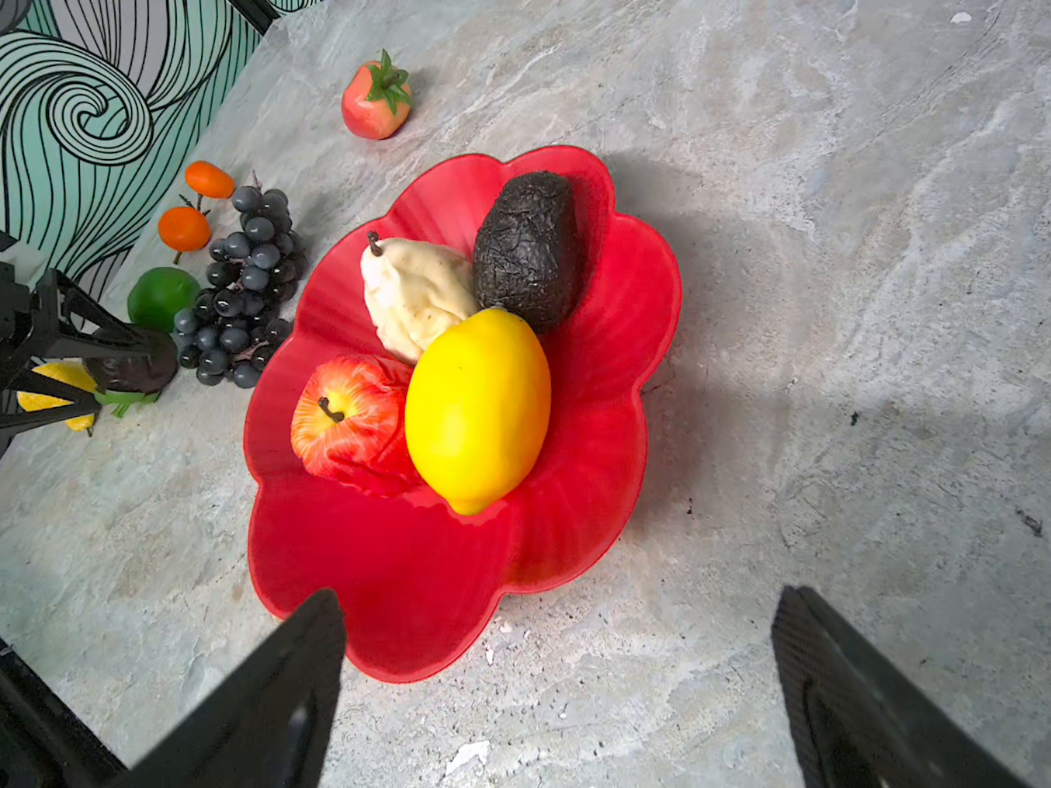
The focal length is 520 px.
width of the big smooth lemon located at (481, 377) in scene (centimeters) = 7.5
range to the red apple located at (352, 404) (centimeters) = 25.3
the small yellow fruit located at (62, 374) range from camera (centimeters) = 41.3
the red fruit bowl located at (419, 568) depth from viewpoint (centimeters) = 24.9
